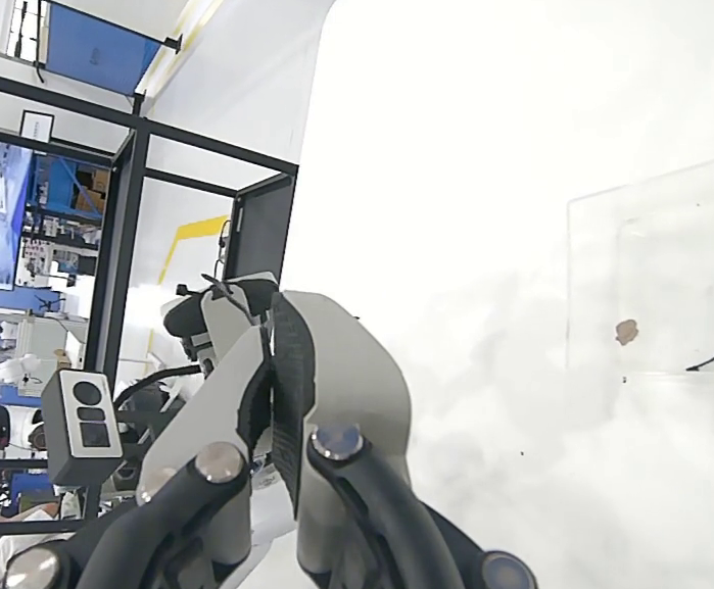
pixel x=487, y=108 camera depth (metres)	0.389
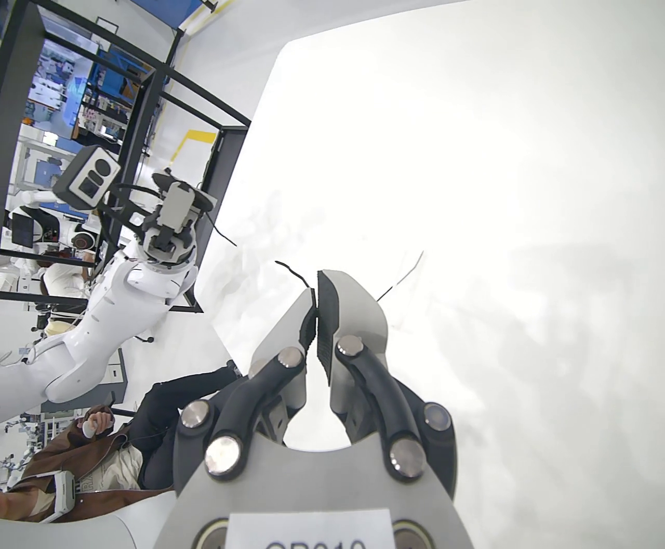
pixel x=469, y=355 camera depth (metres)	0.219
